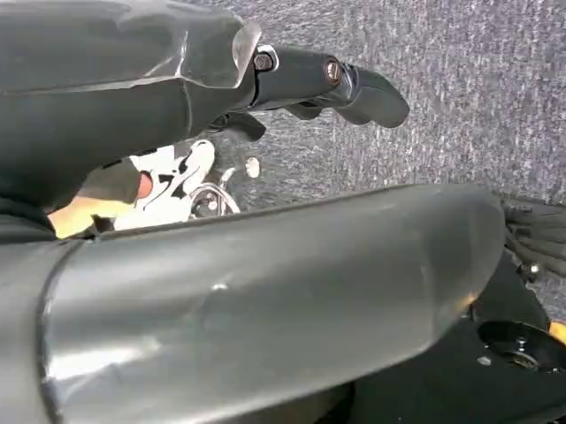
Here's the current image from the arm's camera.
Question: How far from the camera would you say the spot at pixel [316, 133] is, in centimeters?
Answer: 77 cm

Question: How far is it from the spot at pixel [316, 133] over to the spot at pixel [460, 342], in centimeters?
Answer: 61 cm

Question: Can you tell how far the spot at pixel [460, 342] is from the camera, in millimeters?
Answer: 199 mm

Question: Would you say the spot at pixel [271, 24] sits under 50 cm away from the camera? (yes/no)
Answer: No

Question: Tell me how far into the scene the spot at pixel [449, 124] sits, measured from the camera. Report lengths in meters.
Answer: 0.58 m

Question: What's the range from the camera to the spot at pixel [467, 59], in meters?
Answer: 0.54 m

